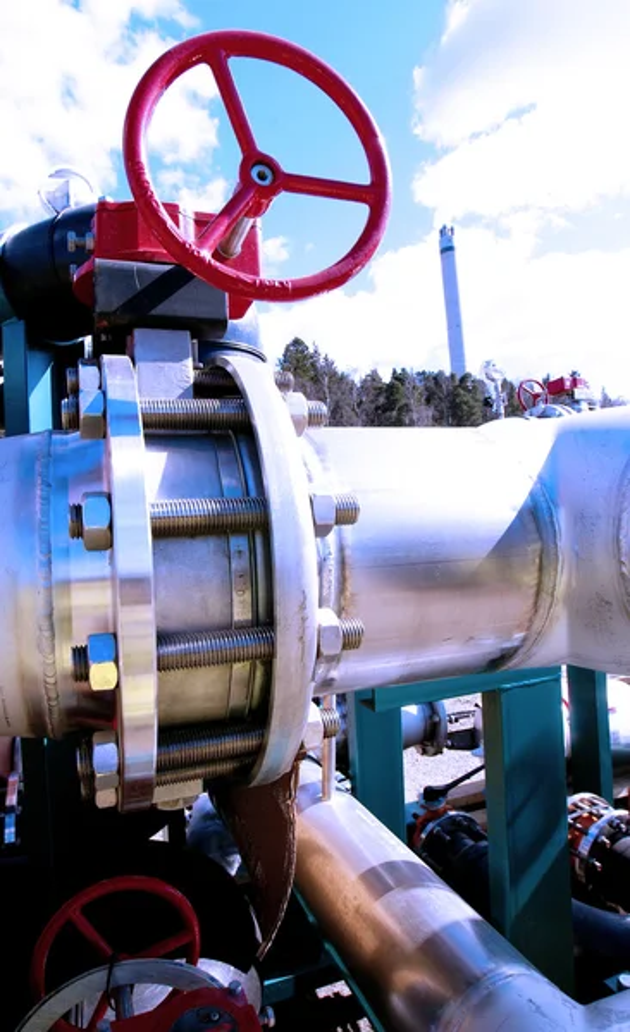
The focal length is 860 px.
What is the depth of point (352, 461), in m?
0.781
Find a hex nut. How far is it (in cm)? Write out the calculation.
Pixel: (105, 767)
Edge pixels: (104, 731), (107, 807)
Span in pixels = sqrt((107 - 104)^2 + (807 - 731)^2) = 76 px
Real span: about 5.4 cm
Distance = focal length * real span / span in pixels = 860 * 5.4 / 76 = 61.1 cm
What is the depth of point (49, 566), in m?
0.639
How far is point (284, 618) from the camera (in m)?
0.616
